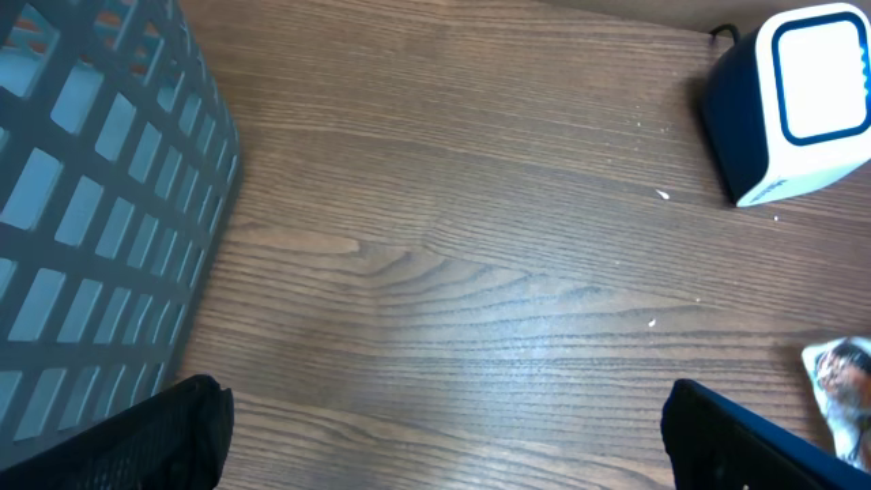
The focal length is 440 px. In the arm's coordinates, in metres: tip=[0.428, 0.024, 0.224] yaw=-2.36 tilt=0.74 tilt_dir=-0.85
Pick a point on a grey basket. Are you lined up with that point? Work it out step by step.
Grey basket: pixel (119, 135)
Going straight down, the gripper lands at: (417, 383)
Gap right in the picture ≈ -0.126 m
Gap up in the picture ≈ 0.098 m
Picture right, in the arm's axes = (cos(yaw), sin(yaw)) = (cos(-2.36), sin(-2.36)) = (-0.710, -0.704)
Picture up, in the arm's axes = (-sin(yaw), cos(yaw)) = (0.704, -0.710)
Move = gap right · picture right + gap up · picture up = -0.126 · (-0.710, -0.704) + 0.098 · (0.704, -0.710) = (0.158, 0.019) m
Goal = tip + move = (0.428, 0.024) + (0.158, 0.019) = (0.586, 0.043) m
Length of the move = √(0.158² + 0.019²) = 0.159 m
Lined up (within 0.02 m)? 0.159 ≥ 0.02, so no
